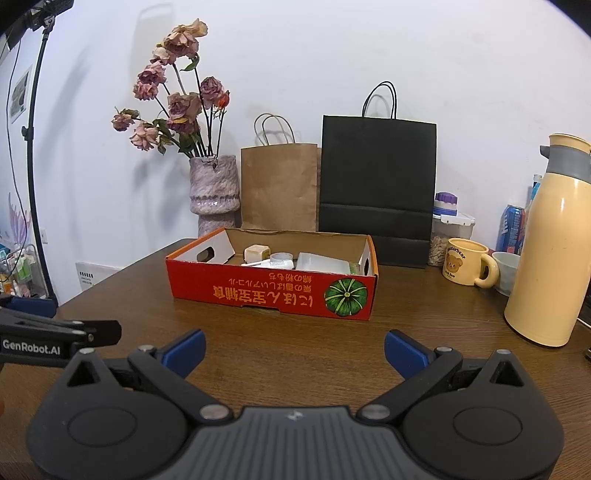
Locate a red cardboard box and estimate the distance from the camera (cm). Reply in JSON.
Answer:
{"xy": [273, 292], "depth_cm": 38.7}

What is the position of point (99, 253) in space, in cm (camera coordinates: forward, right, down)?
(97.2, -86.3, -5.8)

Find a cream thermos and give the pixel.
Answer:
[550,251]

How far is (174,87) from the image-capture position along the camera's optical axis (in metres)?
0.660

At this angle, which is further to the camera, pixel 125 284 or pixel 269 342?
pixel 125 284

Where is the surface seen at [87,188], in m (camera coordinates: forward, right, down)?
(0.873, -0.881, -0.331)

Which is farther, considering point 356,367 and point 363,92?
point 363,92

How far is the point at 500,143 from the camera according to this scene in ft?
1.724

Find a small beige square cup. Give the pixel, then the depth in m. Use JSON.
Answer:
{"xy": [257, 253], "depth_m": 0.568}

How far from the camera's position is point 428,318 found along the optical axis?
381 mm

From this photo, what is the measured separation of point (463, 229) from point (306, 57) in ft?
1.923

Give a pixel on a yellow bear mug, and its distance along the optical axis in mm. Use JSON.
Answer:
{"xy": [467, 262], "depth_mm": 472}

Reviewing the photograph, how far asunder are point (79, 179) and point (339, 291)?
3.935 ft

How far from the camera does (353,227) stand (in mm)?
590

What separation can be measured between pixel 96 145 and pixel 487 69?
53.39 inches

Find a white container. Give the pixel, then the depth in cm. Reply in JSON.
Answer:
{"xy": [321, 263], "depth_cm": 42.7}

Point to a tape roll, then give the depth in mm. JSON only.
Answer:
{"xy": [282, 257], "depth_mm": 571}

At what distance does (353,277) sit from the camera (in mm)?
356

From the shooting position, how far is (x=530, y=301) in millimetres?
292

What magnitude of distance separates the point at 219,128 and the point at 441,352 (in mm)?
766

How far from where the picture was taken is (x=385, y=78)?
546mm

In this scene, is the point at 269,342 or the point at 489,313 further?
the point at 489,313

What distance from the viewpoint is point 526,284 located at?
30.3 centimetres
